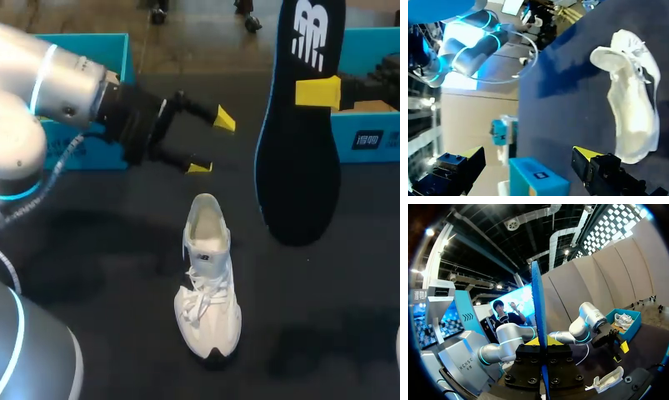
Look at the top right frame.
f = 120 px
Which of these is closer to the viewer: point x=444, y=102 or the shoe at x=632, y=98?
The shoe at x=632, y=98.

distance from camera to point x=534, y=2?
1.90 meters.

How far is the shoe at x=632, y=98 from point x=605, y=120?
0.11 meters.

